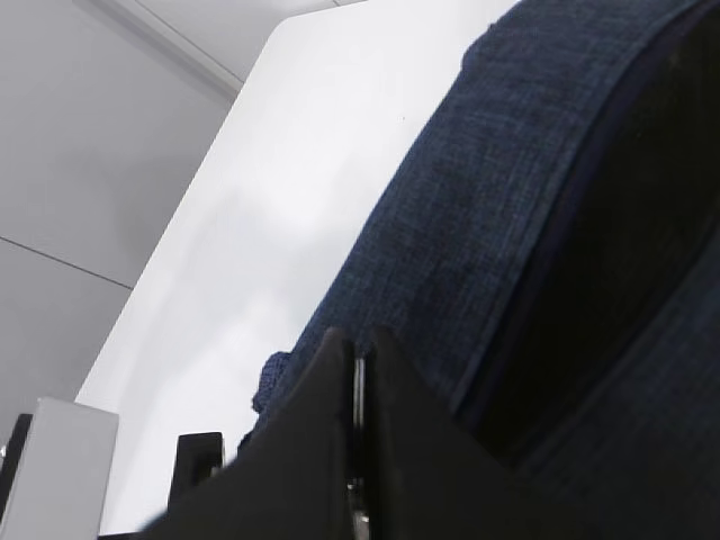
the lunch bag located at (540, 203) z distance from camera ... 141 millimetres
closest to lens, point (165, 34) or point (264, 65) ... point (264, 65)
measured depth of point (312, 479) ... 67 millimetres
sensor-to-point (38, 222) distance ... 896 millimetres
